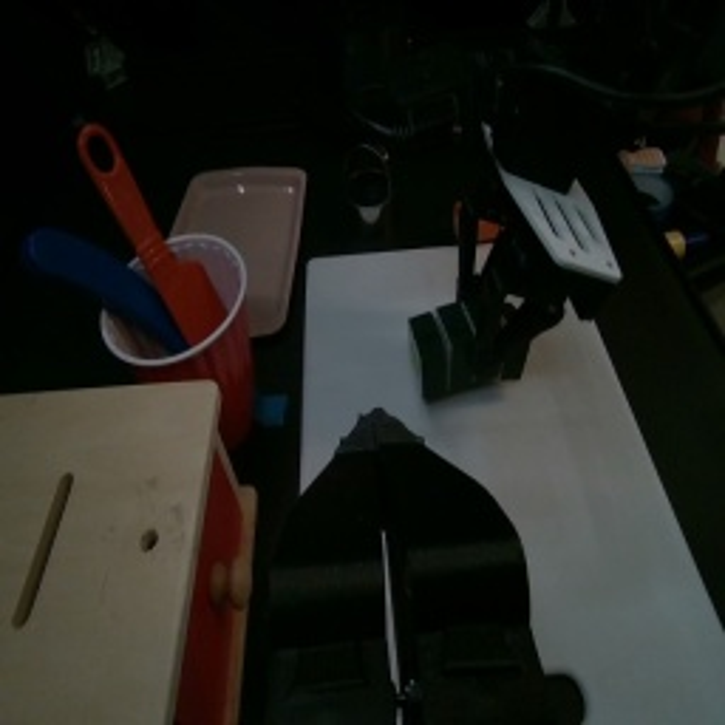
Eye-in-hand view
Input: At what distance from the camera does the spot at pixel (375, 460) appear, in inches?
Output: approx. 4.7 in
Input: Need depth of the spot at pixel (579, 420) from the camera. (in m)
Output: approx. 0.360 m
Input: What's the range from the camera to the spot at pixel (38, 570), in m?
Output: approx. 0.205 m
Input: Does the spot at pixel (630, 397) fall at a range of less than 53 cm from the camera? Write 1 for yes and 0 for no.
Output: 1
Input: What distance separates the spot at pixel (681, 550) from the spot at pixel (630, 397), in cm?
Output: approx. 10.1 cm
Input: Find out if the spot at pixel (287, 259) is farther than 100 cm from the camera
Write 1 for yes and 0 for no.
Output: 0
